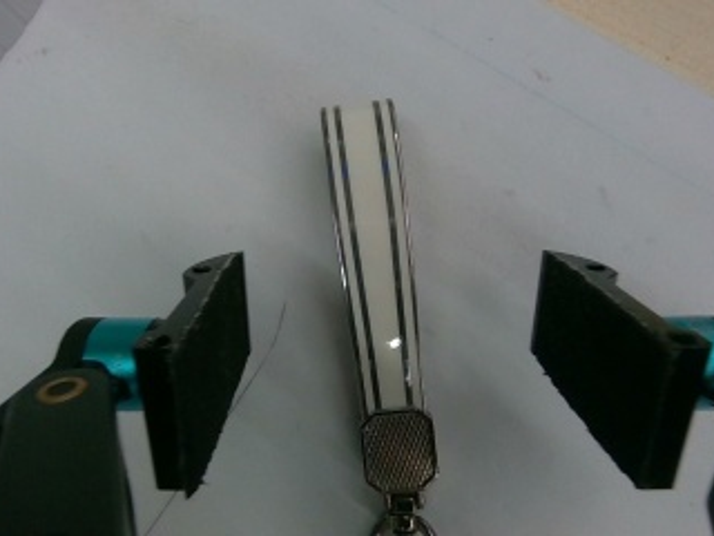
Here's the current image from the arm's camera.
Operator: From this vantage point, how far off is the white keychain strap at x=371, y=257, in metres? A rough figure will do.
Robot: 0.12m.
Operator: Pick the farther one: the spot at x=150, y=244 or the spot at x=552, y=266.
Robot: The spot at x=150, y=244.
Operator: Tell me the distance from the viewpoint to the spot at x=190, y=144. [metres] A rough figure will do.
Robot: 0.13m.
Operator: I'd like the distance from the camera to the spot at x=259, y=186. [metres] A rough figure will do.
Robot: 0.13m.
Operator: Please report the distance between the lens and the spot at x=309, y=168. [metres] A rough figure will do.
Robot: 0.13m.
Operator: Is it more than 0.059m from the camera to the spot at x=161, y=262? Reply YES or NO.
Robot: YES.
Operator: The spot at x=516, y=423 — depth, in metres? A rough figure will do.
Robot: 0.12m.
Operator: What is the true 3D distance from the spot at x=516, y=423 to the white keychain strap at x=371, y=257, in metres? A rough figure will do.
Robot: 0.05m.
